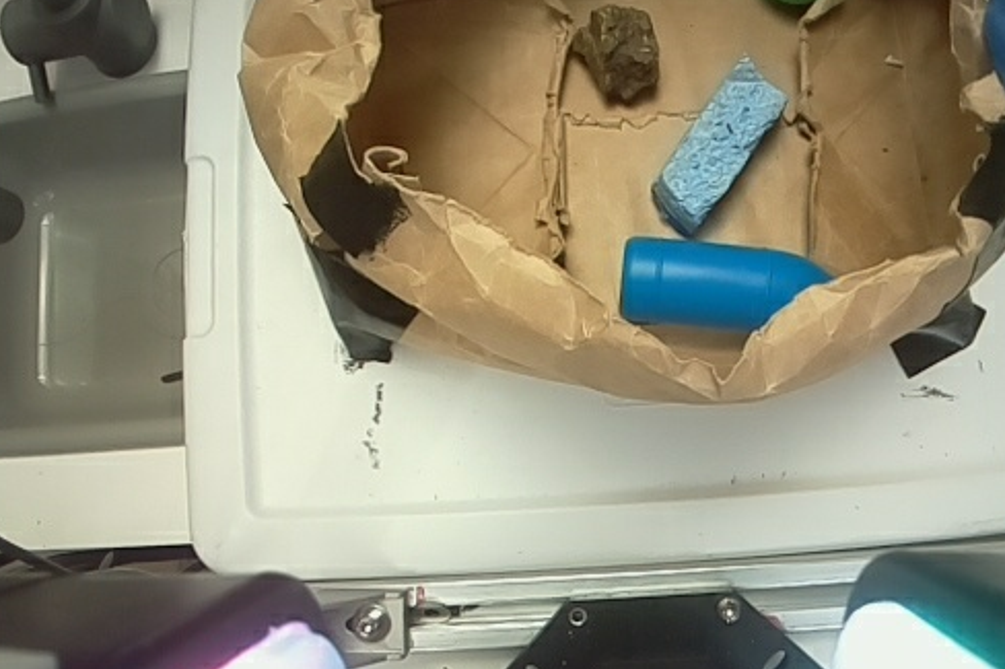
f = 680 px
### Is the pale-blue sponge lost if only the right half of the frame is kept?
no

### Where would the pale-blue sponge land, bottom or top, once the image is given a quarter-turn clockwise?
bottom

